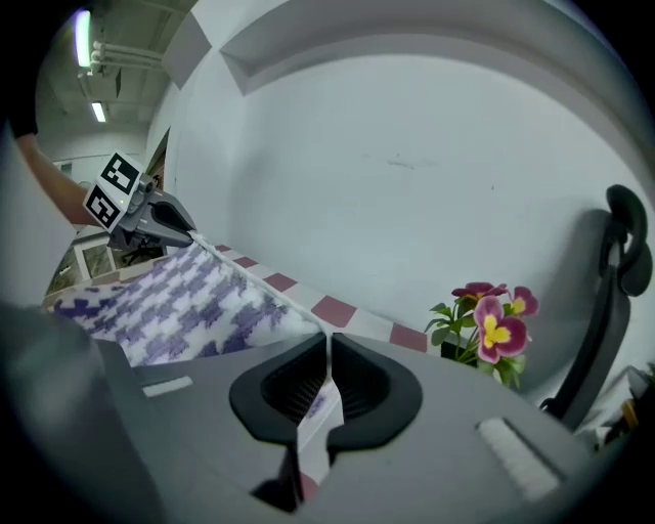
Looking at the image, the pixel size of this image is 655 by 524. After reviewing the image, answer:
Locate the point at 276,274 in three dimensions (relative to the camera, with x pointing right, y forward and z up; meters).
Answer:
(-0.128, 0.359, -0.042)

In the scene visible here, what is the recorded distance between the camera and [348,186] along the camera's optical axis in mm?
298

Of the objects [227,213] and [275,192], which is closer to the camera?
[275,192]

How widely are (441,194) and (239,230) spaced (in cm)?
57.4

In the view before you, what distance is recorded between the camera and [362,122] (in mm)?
252

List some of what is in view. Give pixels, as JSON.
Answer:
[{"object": "towel", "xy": [184, 296]}]

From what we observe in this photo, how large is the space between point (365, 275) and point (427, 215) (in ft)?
0.551

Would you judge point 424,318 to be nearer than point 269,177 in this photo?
Yes

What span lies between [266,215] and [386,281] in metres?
0.360

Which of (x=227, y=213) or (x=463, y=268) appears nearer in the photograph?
(x=463, y=268)

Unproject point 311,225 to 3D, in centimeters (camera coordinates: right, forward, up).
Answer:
(-4.3, 35.5, 7.4)

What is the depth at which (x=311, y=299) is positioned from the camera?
29.6 cm

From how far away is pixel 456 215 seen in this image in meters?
0.220

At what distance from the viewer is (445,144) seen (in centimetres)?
19.9

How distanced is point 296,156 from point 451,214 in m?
0.361

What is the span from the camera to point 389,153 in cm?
24.8

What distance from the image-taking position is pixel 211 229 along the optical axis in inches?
19.55

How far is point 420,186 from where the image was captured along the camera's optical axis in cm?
23.9
